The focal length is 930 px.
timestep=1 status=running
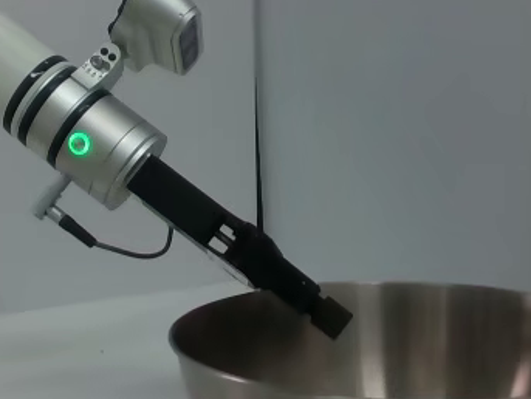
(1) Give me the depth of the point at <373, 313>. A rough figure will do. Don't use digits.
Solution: fifty-six centimetres
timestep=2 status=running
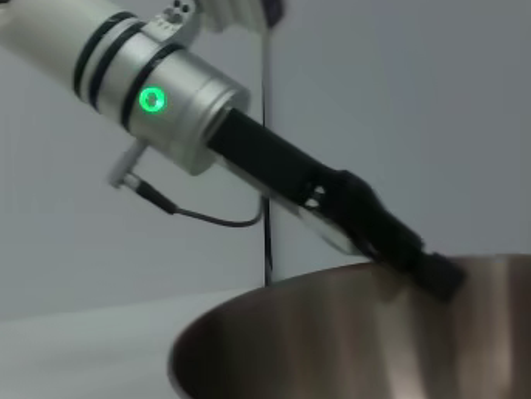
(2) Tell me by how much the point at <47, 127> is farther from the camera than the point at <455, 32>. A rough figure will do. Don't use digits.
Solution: twelve centimetres
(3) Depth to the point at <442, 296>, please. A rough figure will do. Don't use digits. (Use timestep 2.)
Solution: forty-eight centimetres
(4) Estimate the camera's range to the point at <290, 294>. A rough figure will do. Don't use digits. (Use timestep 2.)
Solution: forty-nine centimetres
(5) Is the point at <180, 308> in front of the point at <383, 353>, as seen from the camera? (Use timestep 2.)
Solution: no
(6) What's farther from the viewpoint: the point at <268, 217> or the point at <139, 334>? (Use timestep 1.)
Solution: the point at <268, 217>
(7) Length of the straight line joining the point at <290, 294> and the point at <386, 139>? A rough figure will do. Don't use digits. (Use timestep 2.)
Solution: forty-two centimetres
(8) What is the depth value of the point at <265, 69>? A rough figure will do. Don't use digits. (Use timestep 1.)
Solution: one hundred four centimetres
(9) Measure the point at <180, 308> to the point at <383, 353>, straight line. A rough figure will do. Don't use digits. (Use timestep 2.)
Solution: fifty centimetres
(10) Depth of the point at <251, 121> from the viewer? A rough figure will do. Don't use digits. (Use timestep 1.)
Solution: one hundred five centimetres
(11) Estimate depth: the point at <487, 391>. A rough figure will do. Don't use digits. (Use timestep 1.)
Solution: fifty-two centimetres
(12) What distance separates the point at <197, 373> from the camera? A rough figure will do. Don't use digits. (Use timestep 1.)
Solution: forty-three centimetres
